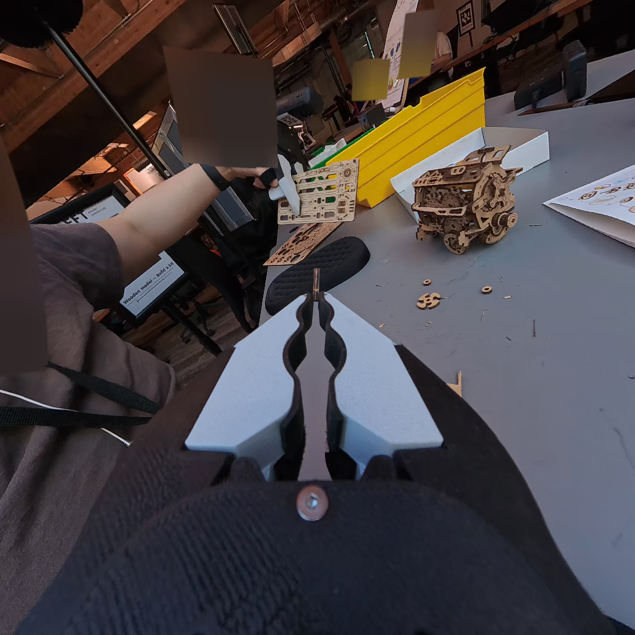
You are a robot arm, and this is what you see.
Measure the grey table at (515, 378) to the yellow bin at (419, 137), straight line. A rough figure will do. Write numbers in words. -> fifty-one centimetres
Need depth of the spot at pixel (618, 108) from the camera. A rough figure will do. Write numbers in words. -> thirty-four centimetres
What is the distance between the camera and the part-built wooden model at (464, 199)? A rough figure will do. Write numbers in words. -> twenty-five centimetres
